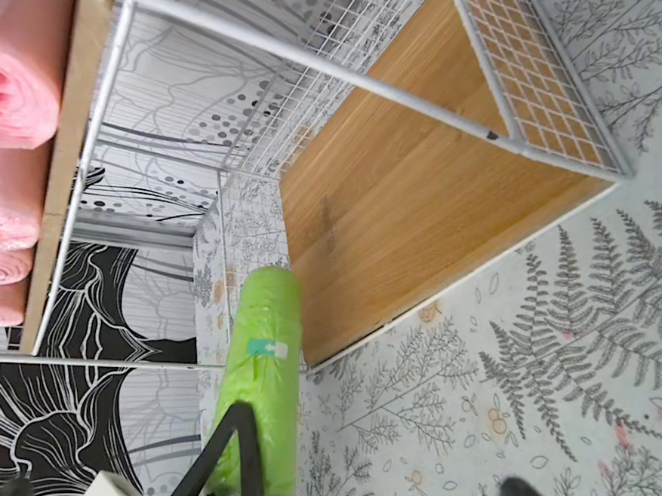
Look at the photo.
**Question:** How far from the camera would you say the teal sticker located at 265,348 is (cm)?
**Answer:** Around 36.4 cm.

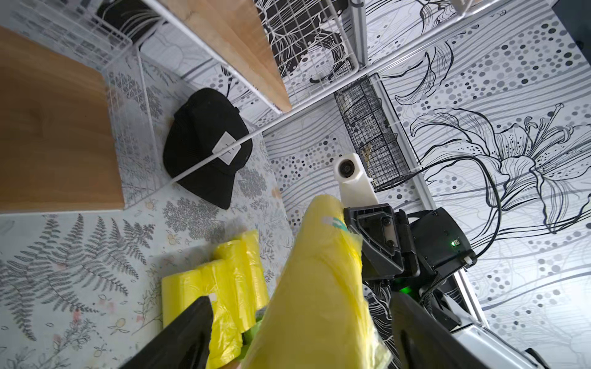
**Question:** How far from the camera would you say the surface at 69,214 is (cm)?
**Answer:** Around 22.1 cm.

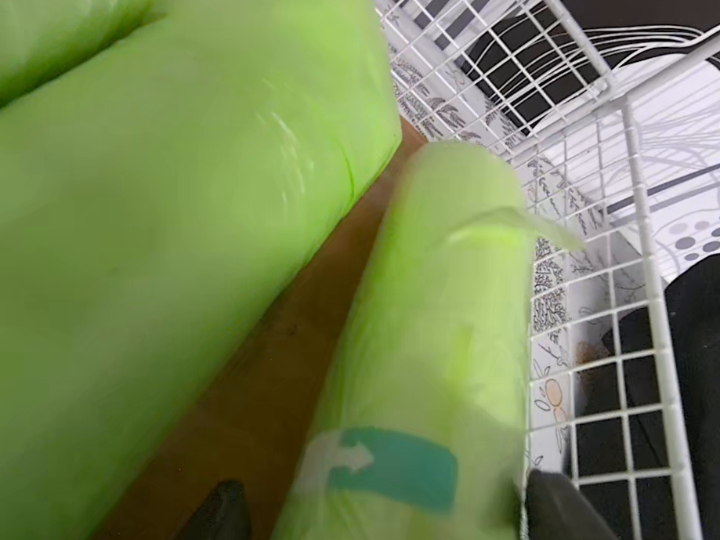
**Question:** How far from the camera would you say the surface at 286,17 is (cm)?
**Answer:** Around 10.2 cm.

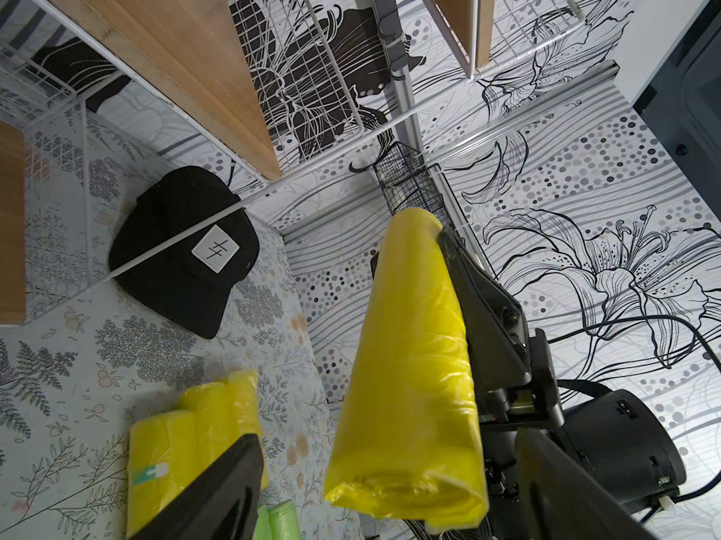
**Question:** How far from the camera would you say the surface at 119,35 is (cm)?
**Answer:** Around 12.6 cm.

